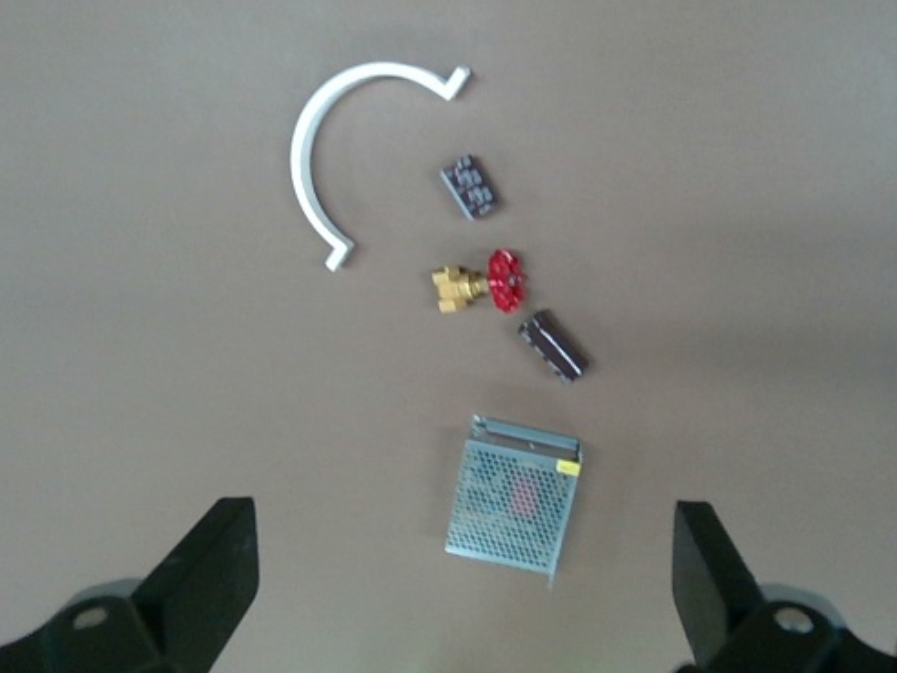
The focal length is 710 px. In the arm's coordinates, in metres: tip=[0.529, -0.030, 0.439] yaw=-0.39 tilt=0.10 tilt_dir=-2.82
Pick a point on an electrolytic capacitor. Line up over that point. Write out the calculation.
Electrolytic capacitor: pixel (551, 345)
Going straight down, the gripper lands at: (537, 264)
Gap right in the picture ≈ 0.012 m
Gap up in the picture ≈ -0.065 m
Picture right, in the arm's axes = (cos(yaw), sin(yaw)) = (cos(-0.39), sin(-0.39)) = (0.925, -0.380)
Picture up, in the arm's axes = (-sin(yaw), cos(yaw)) = (0.380, 0.925)
Move = gap right × picture right + gap up × picture up = 0.012 × (0.925, -0.380) + (-0.065) × (0.380, 0.925) = (-0.014, -0.065) m
Goal = tip + move = (0.529, -0.030) + (-0.014, -0.065) = (0.515, -0.095) m
Length of the move = √((-0.014)² + (-0.065)²) = 0.066 m
Lined up before the move (within 0.02 m)? 0.066 ≥ 0.02, so no
